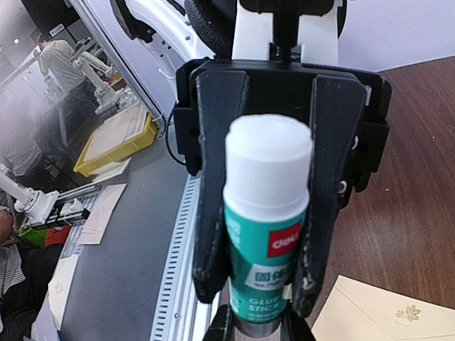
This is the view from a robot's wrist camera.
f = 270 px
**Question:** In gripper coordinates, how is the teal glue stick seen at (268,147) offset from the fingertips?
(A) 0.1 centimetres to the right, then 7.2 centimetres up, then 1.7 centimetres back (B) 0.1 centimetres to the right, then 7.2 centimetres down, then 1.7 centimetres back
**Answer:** A

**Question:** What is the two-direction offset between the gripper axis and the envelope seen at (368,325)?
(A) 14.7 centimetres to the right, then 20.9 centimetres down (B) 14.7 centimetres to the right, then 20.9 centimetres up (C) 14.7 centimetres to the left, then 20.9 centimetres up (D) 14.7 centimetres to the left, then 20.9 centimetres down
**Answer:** A

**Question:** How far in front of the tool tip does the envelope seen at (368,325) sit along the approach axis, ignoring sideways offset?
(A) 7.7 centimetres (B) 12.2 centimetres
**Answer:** B

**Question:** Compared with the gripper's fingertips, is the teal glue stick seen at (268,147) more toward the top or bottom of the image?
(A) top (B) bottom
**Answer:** A

